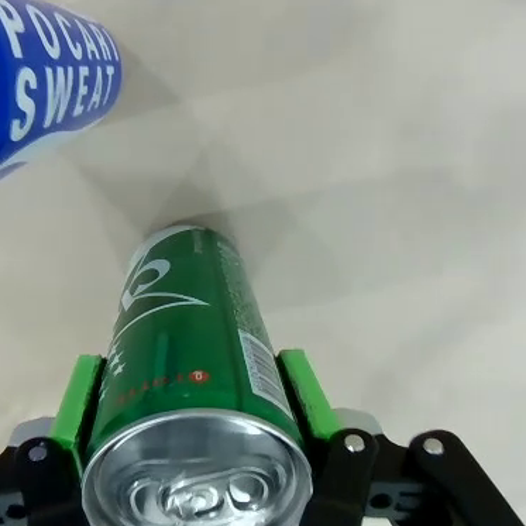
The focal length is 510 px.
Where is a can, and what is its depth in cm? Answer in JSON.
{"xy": [199, 467], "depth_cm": 10.0}
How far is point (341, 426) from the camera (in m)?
0.109
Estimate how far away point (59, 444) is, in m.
0.101
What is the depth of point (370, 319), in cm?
23.2
